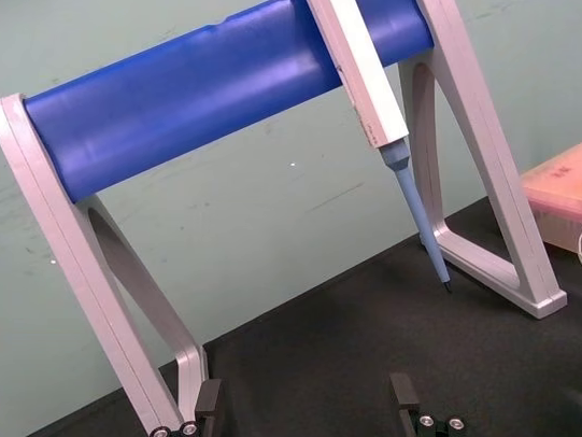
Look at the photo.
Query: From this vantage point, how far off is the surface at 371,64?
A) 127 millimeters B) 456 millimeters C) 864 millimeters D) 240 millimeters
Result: D)
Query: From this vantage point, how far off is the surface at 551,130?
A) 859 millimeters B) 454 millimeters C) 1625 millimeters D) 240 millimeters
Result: A)
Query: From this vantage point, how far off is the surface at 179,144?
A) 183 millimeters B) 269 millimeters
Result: B)
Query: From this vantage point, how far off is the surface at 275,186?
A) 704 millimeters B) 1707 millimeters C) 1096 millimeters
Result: A)
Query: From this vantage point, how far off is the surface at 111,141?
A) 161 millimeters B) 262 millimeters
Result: B)
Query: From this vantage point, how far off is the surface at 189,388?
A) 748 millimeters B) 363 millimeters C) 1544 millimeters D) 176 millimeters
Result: B)
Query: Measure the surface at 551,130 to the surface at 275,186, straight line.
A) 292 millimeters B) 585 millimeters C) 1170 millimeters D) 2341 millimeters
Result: B)
